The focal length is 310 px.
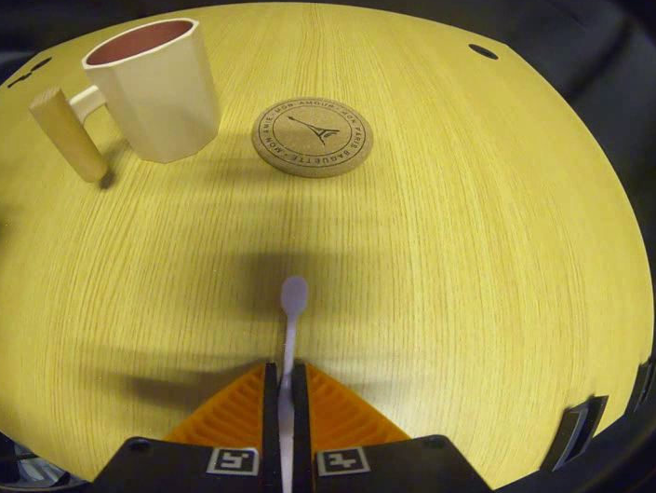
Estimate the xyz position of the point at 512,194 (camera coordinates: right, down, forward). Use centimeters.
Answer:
(16.0, -4.8, 21.7)

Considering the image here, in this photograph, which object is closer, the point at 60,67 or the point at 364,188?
the point at 364,188

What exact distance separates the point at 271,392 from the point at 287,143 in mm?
190

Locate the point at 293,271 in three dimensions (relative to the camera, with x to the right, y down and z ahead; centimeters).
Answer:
(-2.0, 1.7, 17.1)

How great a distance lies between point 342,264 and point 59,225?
0.737ft

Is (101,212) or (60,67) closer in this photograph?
(101,212)

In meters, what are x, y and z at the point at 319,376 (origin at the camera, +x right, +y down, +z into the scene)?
(-0.002, 0.071, 0.130)

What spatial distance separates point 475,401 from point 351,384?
0.09 metres

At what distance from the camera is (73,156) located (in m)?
0.13

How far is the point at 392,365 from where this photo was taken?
154 mm

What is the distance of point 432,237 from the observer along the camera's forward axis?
191 mm

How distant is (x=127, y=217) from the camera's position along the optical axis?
6.91 inches

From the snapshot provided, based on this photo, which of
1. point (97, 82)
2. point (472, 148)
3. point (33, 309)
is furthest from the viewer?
point (472, 148)

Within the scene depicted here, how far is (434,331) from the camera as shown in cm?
16.4

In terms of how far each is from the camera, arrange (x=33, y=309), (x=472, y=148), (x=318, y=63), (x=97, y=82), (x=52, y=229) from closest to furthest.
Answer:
1. (x=97, y=82)
2. (x=33, y=309)
3. (x=52, y=229)
4. (x=472, y=148)
5. (x=318, y=63)

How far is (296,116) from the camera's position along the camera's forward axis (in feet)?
0.75

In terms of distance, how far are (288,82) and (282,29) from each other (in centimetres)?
18.7

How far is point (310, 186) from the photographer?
0.653 feet

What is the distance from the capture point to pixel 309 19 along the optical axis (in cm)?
34.6

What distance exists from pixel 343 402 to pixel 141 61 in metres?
0.21

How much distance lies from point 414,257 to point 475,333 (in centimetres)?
6.9

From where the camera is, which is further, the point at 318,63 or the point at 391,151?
the point at 318,63

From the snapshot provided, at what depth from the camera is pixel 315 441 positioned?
81mm
